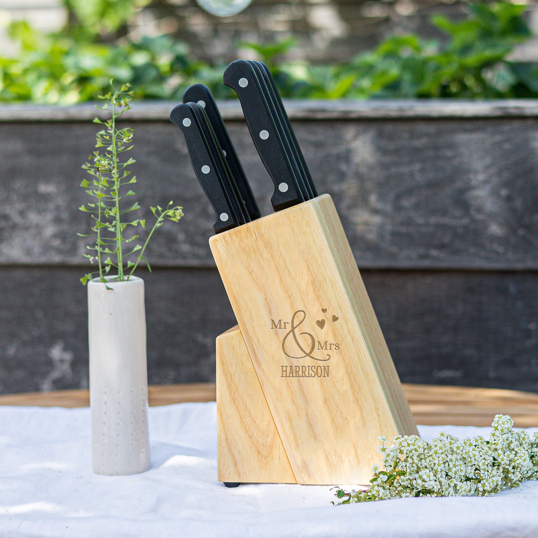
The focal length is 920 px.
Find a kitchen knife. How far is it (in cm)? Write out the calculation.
Location: (264, 134)
Edge pixels: (235, 60), (292, 205)
Span in the image = sqrt((292 - 235)^2 + (205 - 60)^2) = 156 px
Physical span ≈ 11.7 cm
Distance from the camera = focal length * physical span / span in the image = 920 * 11.7 / 156 = 69.0 cm
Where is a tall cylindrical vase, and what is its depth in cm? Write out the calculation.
Location: (118, 376)
Edge pixels: (115, 283), (121, 473)
Span in the image = sqrt((121 - 115)^2 + (473 - 283)^2) = 190 px
Physical span ≈ 14.9 cm
Distance from the camera = focal length * physical span / span in the image = 920 * 14.9 / 190 = 72.1 cm
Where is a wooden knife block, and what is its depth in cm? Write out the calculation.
Location: (301, 355)
Edge pixels: (284, 209), (317, 482)
Span in the image = sqrt((317 - 284)^2 + (482 - 209)^2) = 275 px
Physical span ≈ 21.2 cm
Distance from the camera = focal length * physical span / span in the image = 920 * 21.2 / 275 = 70.9 cm
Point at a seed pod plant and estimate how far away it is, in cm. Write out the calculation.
Location: (117, 198)
Edge pixels: (110, 80), (120, 280)
Span in the image = sqrt((120 - 110)^2 + (280 - 80)^2) = 200 px
Physical span ≈ 16.5 cm
Distance from the camera = focal length * physical span / span in the image = 920 * 16.5 / 200 = 75.9 cm
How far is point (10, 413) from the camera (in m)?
0.863
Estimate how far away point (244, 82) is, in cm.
68.6
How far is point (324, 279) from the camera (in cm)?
70.1
